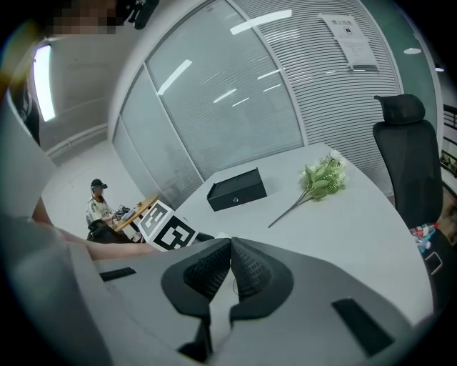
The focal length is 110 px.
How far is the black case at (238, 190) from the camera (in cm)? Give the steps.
Real span: about 23.9 cm
Edge pixels: (208, 201), (262, 182)
Apparent span = sqrt((262 - 208)^2 + (201 - 182)^2) = 57 px
Depth = focal length * real span / apparent span = 110 * 23.9 / 57 = 46.1 cm
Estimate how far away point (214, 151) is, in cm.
104.5
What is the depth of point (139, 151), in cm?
145.9
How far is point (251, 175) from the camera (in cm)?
48.7
